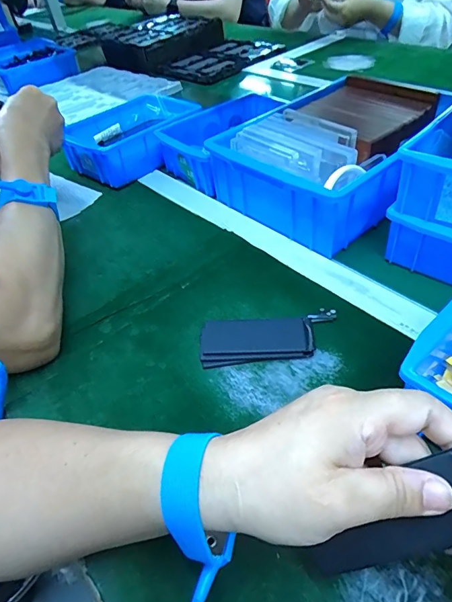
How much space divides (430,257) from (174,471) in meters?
0.32

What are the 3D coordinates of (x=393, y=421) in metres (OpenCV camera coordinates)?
(0.073, 0.053, 0.174)

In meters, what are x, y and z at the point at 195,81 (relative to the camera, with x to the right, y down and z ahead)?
(-0.071, -0.507, 0.919)

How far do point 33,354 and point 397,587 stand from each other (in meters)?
0.31

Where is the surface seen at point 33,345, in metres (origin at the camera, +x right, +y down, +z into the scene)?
(-0.161, 0.038, 0.333)

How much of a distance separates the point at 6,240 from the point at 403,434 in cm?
33.6

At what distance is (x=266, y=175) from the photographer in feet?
1.37

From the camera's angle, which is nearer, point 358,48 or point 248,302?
point 248,302

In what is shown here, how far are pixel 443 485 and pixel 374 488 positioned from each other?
32 millimetres

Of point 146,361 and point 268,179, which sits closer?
point 146,361

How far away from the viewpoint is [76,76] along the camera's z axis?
104.1 cm

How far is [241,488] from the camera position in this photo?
17.2cm

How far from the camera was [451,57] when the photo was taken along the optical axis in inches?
35.23

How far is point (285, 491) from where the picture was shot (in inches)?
6.54

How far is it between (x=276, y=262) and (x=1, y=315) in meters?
0.26

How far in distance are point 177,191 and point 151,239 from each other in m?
0.12

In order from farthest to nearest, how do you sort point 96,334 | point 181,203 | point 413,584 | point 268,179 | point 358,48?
point 358,48
point 181,203
point 268,179
point 96,334
point 413,584

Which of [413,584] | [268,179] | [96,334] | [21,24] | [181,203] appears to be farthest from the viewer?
[21,24]

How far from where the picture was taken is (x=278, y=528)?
16.7 cm

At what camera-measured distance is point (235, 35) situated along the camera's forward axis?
120.7 cm

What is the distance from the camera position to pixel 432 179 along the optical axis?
0.34m

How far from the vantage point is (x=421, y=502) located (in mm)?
171

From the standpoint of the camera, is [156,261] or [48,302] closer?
[48,302]
